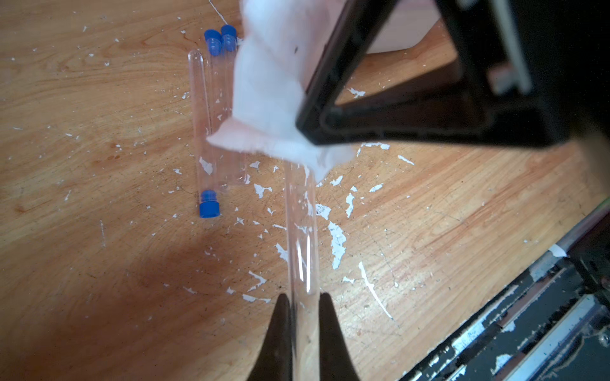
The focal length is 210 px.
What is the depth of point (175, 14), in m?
0.24
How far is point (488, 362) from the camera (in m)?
0.19
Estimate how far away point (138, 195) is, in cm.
18.5
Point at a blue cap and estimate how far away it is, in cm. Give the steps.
Pixel: (208, 207)
Opposite edges: (208, 189), (210, 217)
Span in pixels = √((210 − 208)² + (217 − 189)²) = 28 px
Real span ≈ 2.2 cm
Depth = focal length × real span ÷ span in pixels = 210 × 2.2 ÷ 28 = 16.5 cm
